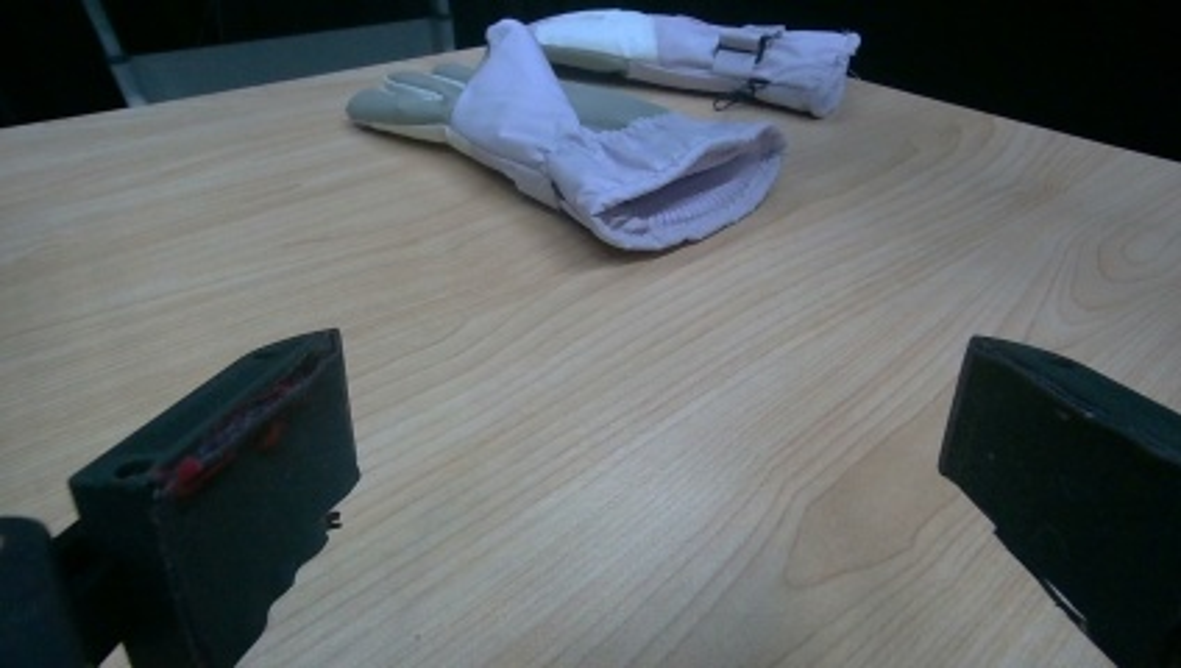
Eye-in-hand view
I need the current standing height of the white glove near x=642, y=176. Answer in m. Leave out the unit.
0.050

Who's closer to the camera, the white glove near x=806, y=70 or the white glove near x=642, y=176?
white glove near x=642, y=176

